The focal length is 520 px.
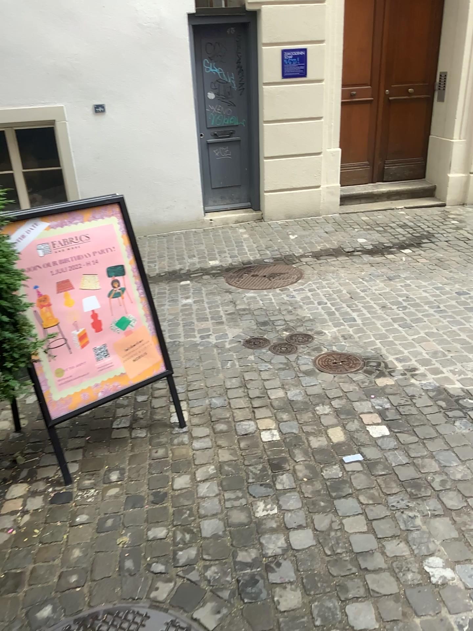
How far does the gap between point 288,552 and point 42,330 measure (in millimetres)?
1297

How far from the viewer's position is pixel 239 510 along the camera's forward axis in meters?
2.05

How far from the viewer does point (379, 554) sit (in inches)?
71.1

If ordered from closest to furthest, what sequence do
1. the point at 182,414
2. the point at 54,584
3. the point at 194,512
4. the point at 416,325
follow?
the point at 54,584, the point at 194,512, the point at 182,414, the point at 416,325

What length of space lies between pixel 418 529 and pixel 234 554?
67 cm

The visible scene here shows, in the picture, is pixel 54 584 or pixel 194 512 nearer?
pixel 54 584

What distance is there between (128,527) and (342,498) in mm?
839

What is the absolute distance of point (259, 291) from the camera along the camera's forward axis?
4.37 m

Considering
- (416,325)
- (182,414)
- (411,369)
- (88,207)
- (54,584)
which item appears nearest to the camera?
(54,584)

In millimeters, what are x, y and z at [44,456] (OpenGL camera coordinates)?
(-900, -693, -2469)

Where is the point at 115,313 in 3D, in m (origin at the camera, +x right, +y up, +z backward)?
(-0.55, -0.02, -2.40)

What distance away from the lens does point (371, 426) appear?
2.49 m

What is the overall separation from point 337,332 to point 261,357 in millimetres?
602

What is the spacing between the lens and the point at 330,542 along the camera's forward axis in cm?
187

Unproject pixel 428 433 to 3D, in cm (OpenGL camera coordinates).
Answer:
(88, -57, -240)

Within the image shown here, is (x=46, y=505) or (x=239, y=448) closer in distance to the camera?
(x=46, y=505)

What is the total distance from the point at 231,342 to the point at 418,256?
92.4 inches

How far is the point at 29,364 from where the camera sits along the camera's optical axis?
2031mm

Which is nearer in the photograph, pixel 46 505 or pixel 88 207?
pixel 46 505

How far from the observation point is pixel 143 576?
1791 mm

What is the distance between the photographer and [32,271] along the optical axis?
2.16 m

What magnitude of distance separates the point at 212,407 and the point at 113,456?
575 mm

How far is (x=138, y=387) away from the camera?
2.45 metres
